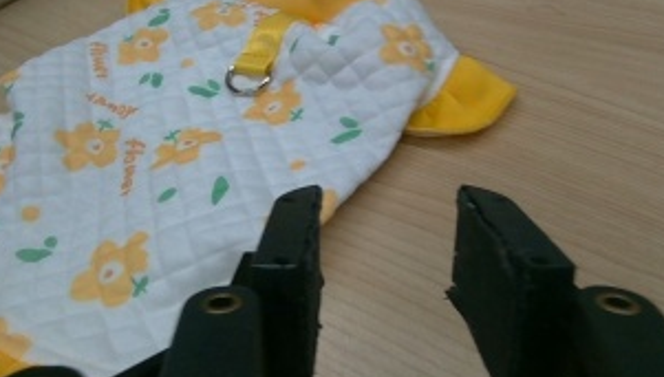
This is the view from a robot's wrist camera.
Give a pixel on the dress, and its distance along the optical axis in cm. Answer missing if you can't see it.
(168, 139), 21.0 centimetres
